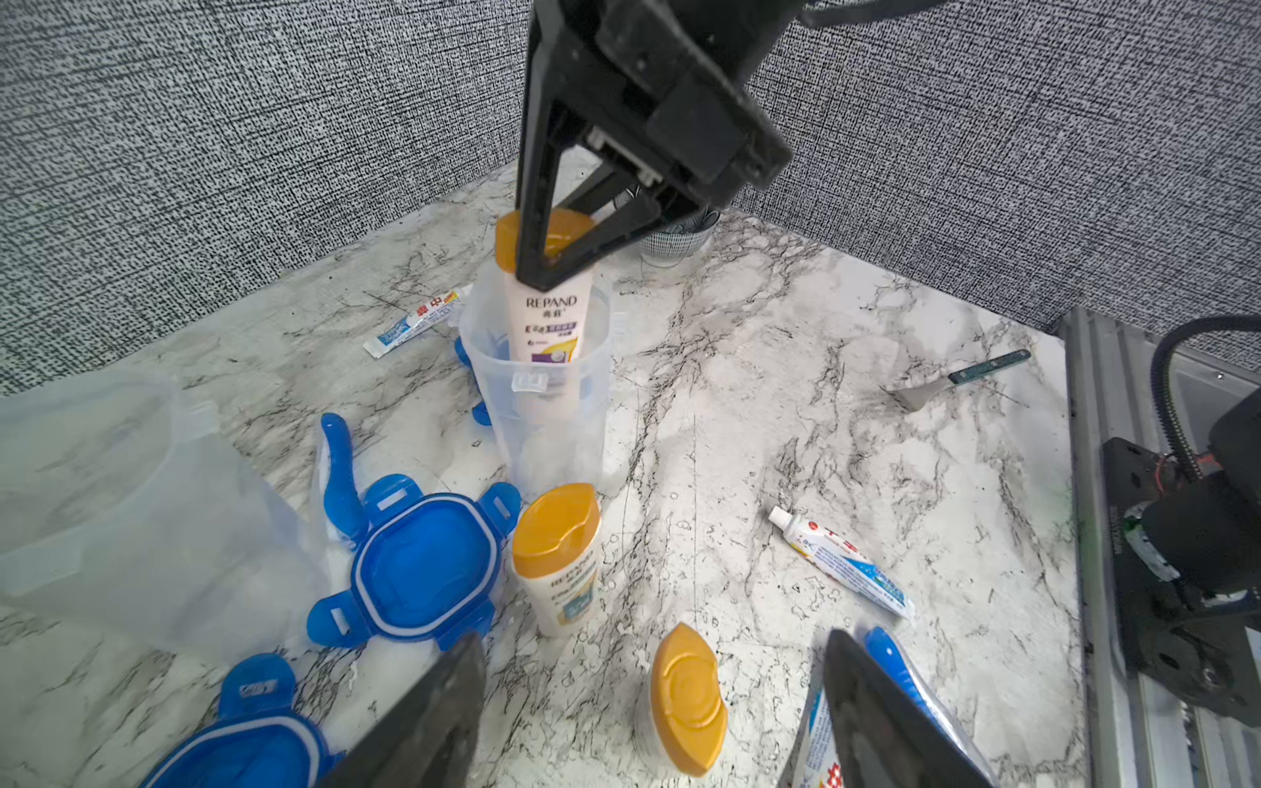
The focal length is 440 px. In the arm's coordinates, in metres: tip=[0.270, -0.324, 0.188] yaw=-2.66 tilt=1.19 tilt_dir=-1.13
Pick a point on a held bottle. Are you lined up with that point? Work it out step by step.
Held bottle: pixel (550, 320)
Going straight down, the gripper lands at: (611, 744)
Offset right in the image ≈ -0.040 m
Offset up in the image ≈ 0.133 m
Image right, in the arm's axes = (cos(yaw), sin(yaw)) = (cos(-2.66), sin(-2.66)) = (-0.886, -0.463)
Image up, in the arm's axes = (-sin(yaw), cos(yaw)) = (0.463, -0.886)
Move = offset right × image right + offset up × image up = -0.040 × (-0.886, -0.463) + 0.133 × (0.463, -0.886) = (0.097, -0.099) m
Goal = tip + move = (0.270, -0.324) + (0.097, -0.099) = (0.367, -0.423) m
Distance to move = √(0.097² + (-0.099)²) = 0.139 m
Lined up (within 0.02 m)? 0.139 ≥ 0.02, so no
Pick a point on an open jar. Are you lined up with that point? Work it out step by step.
Open jar: pixel (547, 416)
Going straight down, the gripper lands at: (611, 744)
Offset right in the image ≈ -0.042 m
Offset up in the image ≈ 0.116 m
Image right, in the arm's axes = (cos(yaw), sin(yaw)) = (cos(-2.66), sin(-2.66)) = (-0.886, -0.463)
Image up, in the arm's axes = (-sin(yaw), cos(yaw)) = (0.463, -0.886)
Move = offset right × image right + offset up × image up = -0.042 × (-0.886, -0.463) + 0.116 × (0.463, -0.886) = (0.091, -0.083) m
Goal = tip + move = (0.270, -0.324) + (0.091, -0.083) = (0.361, -0.407) m
Distance to move = √(0.091² + (-0.083)²) = 0.123 m
Lined up (within 0.02 m)? 0.123 ≥ 0.02, so no
